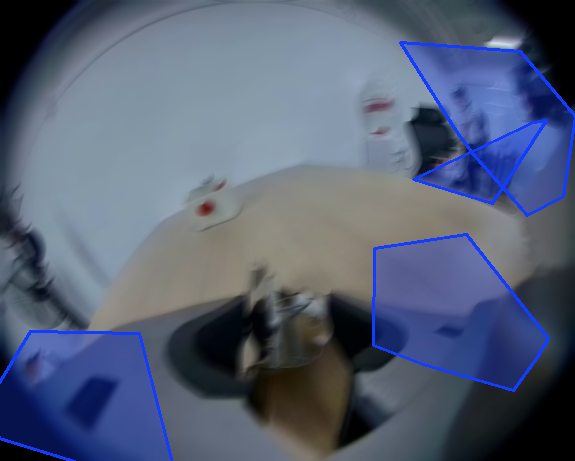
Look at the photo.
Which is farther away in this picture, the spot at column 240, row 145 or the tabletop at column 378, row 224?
The spot at column 240, row 145.

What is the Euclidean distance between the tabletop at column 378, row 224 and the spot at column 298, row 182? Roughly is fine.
34 centimetres.

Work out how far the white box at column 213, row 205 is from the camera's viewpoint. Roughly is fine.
32 centimetres.

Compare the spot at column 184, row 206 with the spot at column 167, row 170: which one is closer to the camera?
The spot at column 167, row 170.

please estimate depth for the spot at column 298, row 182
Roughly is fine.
47 centimetres.

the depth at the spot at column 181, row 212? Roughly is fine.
67 centimetres.

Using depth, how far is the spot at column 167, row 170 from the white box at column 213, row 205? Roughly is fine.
66 centimetres.

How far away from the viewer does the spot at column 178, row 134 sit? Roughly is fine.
54 centimetres.

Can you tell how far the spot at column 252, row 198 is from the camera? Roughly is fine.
46 centimetres.

